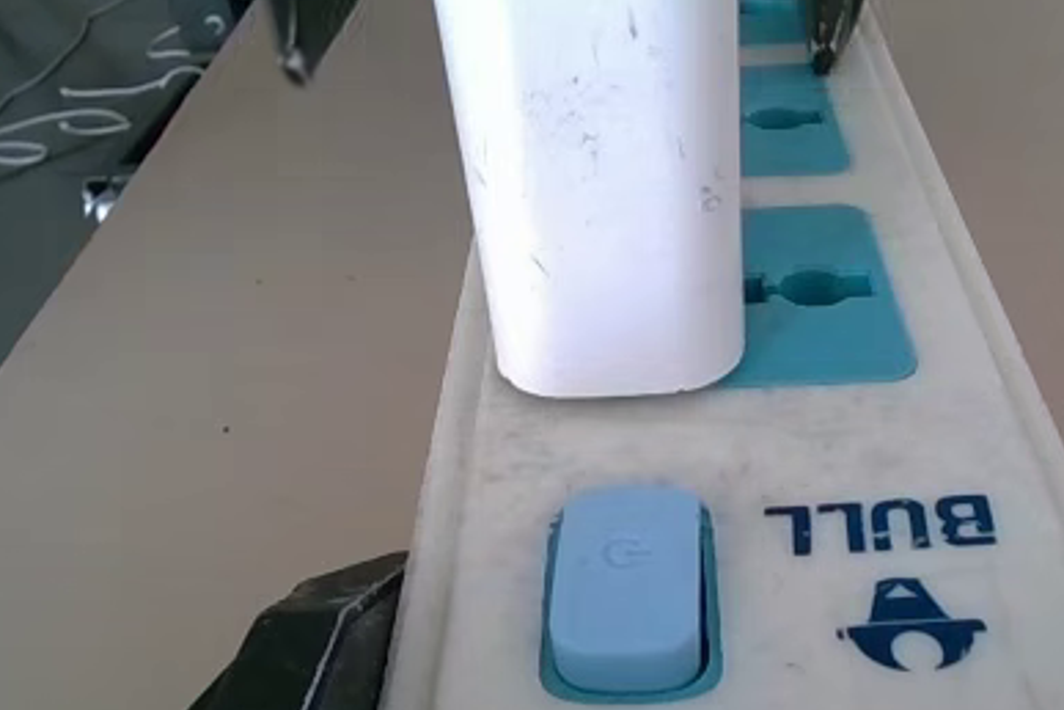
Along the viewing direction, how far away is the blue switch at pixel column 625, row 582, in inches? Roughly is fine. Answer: From the viewpoint of this photo, the blue switch at pixel column 625, row 582 is 3 in away.
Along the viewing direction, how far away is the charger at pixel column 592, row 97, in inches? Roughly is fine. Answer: From the viewpoint of this photo, the charger at pixel column 592, row 97 is 3 in away.
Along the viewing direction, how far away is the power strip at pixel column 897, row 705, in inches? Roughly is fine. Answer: From the viewpoint of this photo, the power strip at pixel column 897, row 705 is 3 in away.
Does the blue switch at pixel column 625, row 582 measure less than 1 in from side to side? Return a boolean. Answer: true
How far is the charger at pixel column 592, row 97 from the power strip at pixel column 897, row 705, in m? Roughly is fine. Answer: The vector from the charger at pixel column 592, row 97 to the power strip at pixel column 897, row 705 has a length of 0.05 m.
